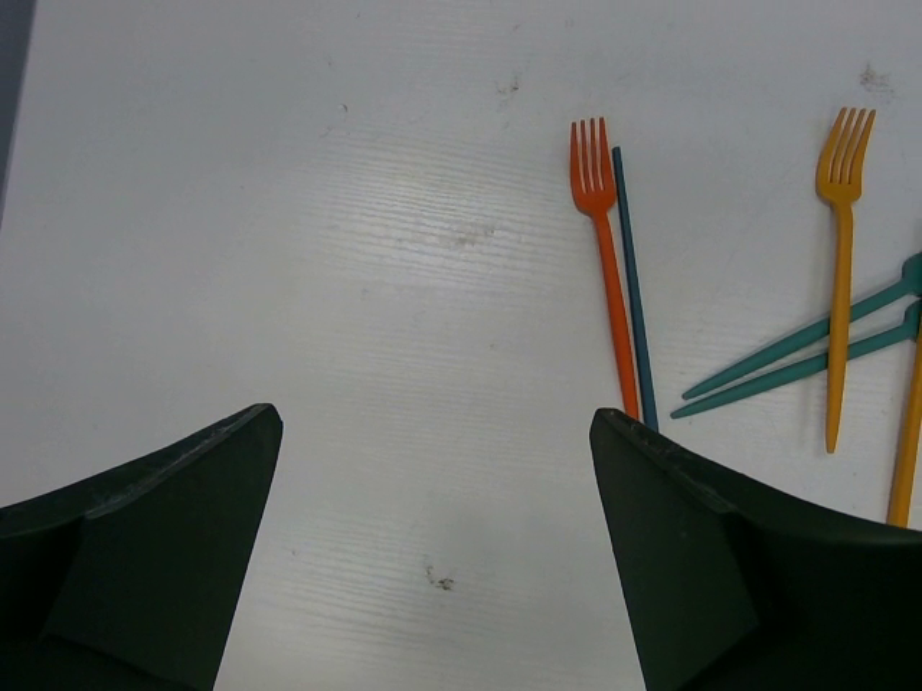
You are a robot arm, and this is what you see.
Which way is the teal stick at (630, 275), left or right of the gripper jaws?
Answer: right
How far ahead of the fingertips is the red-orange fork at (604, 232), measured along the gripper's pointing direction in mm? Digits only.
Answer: 159
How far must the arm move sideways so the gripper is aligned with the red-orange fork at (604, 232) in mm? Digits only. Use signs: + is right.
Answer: 84
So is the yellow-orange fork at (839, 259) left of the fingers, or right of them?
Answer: right
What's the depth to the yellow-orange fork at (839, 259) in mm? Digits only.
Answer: 290
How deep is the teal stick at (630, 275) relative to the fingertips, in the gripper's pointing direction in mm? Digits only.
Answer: 142
